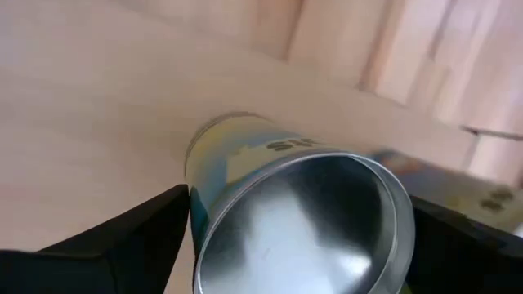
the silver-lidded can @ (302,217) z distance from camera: 87 millimeters.
